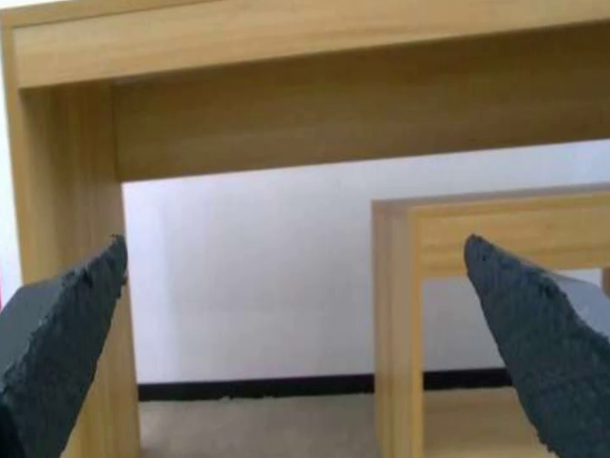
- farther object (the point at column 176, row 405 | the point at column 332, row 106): The point at column 176, row 405.
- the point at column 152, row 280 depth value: 130 centimeters.
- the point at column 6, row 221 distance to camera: 123 centimeters.
